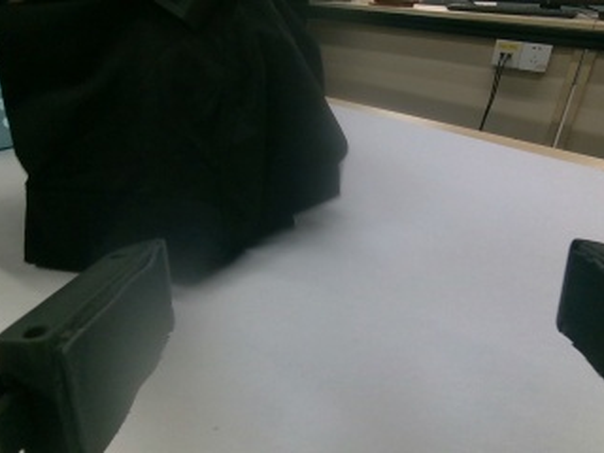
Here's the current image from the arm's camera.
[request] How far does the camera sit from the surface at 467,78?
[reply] It's roughly 139.4cm from the lens.
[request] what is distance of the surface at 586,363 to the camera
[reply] I'd estimate 17.5cm.
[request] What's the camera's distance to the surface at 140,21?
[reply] Approximately 20.1cm.
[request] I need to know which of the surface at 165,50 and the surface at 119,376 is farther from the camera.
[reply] My answer is the surface at 165,50.
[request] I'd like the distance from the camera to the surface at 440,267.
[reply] 23.7cm.
